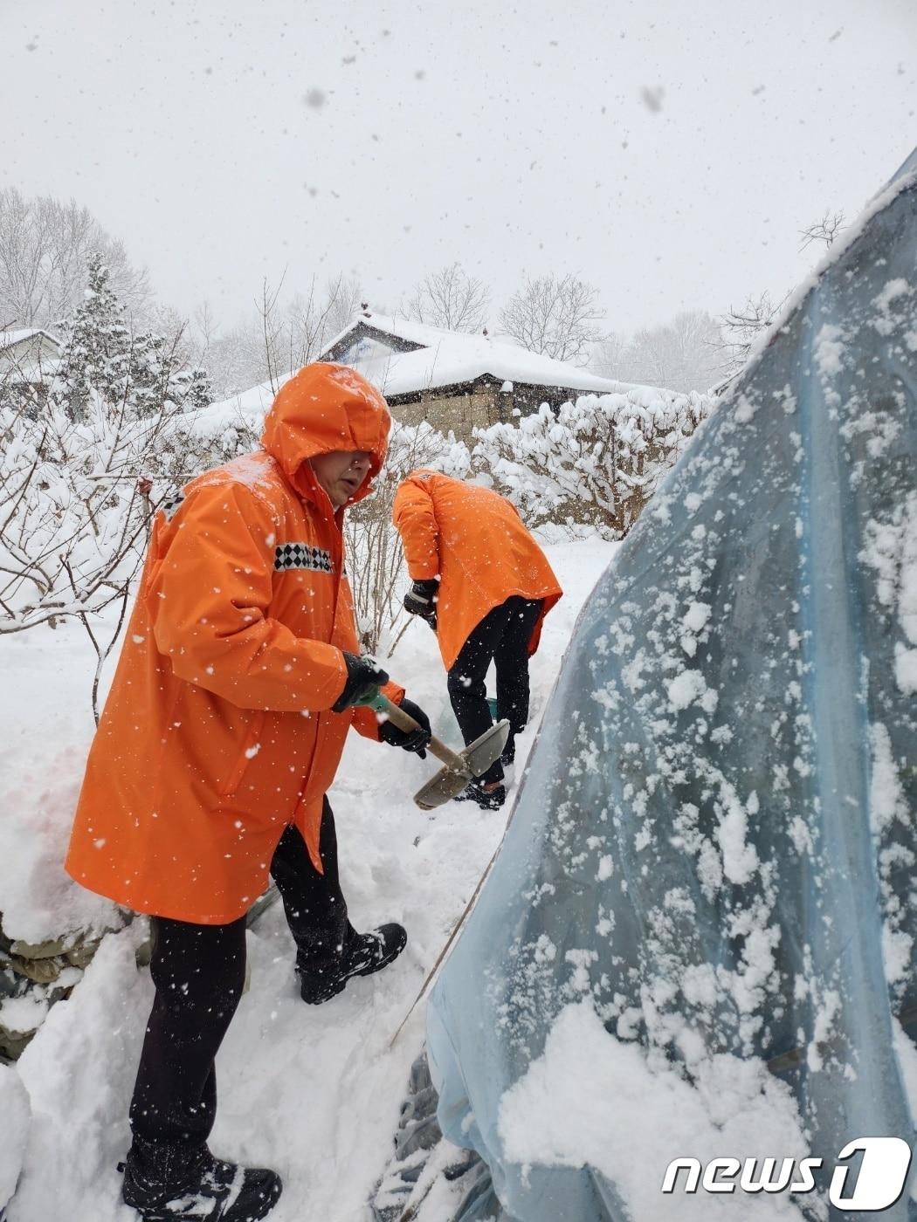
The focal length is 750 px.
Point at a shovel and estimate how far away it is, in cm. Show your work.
Pixel: (451, 759)
Edge pixels: (370, 706), (486, 772)
Span in pixels = sqrt((486 - 370)**2 + (772 - 706)**2) = 133 px
Real span ~ 33.4 cm
Depth = focal length * real span / span in pixels = 750 * 33.4 / 133 = 188.3 cm
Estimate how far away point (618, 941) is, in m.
1.152
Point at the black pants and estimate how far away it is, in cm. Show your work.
Pixel: (216, 998)
Edge pixels: (131, 1155), (329, 806)
Span in pixels = sqrt((329 - 131)**2 + (1155 - 806)**2) = 401 px
Real span ~ 76.4 cm
Depth = focal length * real span / span in pixels = 750 * 76.4 / 401 = 142.9 cm
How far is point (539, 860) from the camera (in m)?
1.232
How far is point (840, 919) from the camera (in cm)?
101.5
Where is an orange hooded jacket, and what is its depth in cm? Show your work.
Pixel: (232, 672)
Edge pixels: (155, 912), (326, 364)
Span in pixels = sqrt((326 - 155)**2 + (912 - 364)**2) = 574 px
Real span ~ 108.1 cm
Depth = focal length * real span / span in pixels = 750 * 108.1 / 574 = 141.2 cm
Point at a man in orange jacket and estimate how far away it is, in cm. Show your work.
Pixel: (476, 601)
Edge pixels: (449, 477), (505, 799)
Span in pixels = sqrt((505 - 449)**2 + (799 - 477)**2) = 327 px
Real span ~ 119.5 cm
Depth = focal length * real span / span in pixels = 750 * 119.5 / 327 = 274.1 cm
